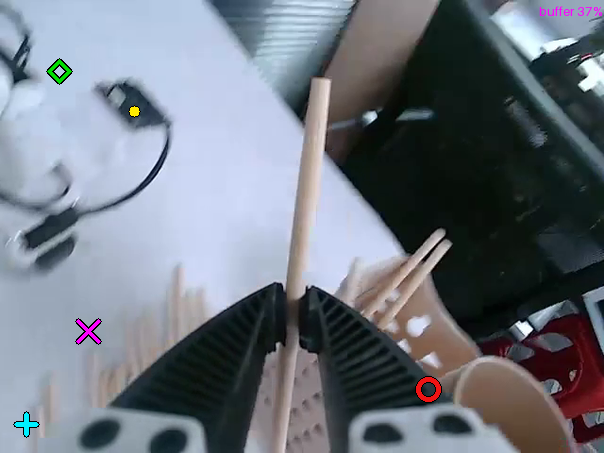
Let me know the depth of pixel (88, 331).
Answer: 0.304 metres
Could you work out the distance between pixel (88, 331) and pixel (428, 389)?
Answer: 0.285 metres
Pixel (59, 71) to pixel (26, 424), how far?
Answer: 0.322 metres
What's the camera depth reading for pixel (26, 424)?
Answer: 0.263 metres
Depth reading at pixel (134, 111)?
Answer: 0.429 metres
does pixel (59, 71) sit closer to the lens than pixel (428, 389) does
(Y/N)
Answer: N
